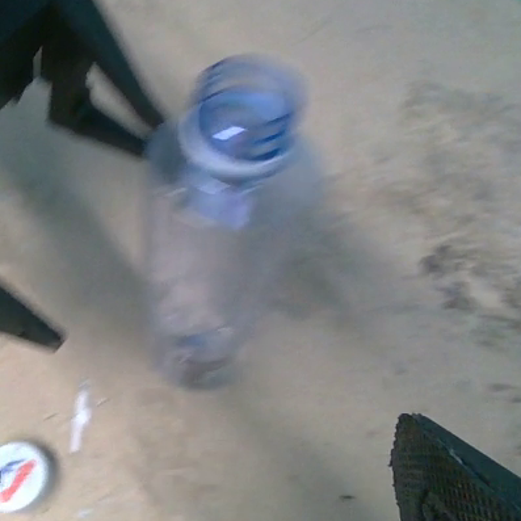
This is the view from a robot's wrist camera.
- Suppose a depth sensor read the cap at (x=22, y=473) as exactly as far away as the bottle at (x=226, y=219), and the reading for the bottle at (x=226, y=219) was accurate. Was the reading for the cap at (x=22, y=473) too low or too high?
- too low
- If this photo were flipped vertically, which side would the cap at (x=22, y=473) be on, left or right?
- left
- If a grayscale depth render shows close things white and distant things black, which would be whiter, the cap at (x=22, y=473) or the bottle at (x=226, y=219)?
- the bottle
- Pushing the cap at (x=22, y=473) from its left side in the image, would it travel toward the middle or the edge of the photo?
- the middle
